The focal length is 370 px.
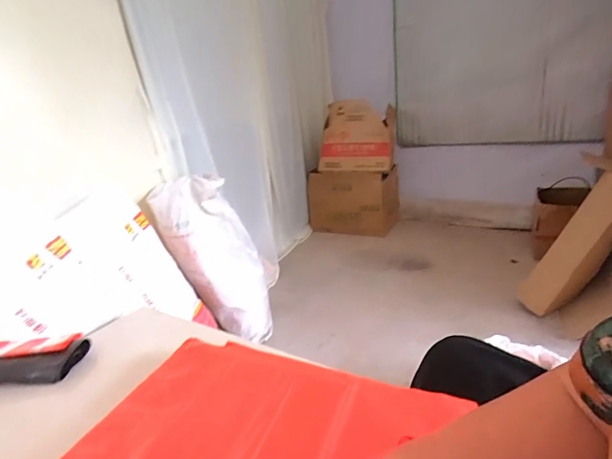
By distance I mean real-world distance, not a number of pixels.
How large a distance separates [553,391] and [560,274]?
1238mm

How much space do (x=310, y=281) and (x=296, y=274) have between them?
0.087m

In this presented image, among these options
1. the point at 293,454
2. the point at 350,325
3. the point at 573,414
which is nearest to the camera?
the point at 573,414

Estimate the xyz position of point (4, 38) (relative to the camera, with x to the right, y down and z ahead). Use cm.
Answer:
(-82.7, -52.5, 102.5)

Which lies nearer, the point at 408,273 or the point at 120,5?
the point at 120,5

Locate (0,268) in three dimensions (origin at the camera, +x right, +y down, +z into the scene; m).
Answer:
(-0.665, 0.085, 0.813)

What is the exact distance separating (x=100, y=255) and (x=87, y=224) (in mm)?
89

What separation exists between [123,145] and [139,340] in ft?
2.689

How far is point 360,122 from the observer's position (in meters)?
2.235

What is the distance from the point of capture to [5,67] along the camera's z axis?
1.043 meters

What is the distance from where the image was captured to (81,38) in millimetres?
1192

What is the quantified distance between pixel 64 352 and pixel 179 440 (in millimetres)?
421

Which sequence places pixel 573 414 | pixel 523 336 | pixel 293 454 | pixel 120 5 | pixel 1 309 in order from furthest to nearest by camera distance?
pixel 523 336
pixel 120 5
pixel 1 309
pixel 293 454
pixel 573 414

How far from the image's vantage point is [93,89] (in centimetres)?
126.8

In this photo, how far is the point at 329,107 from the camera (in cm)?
210.9

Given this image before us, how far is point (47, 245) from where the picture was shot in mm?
892

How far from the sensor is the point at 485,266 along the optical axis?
2090 millimetres

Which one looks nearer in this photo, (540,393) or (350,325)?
(540,393)

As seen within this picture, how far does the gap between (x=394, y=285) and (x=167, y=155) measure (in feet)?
4.379

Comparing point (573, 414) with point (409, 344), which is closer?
point (573, 414)

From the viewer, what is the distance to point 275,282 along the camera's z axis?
2035mm

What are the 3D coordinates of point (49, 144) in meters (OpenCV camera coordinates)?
(-0.828, -0.273, 1.207)

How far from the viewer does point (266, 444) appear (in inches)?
19.67
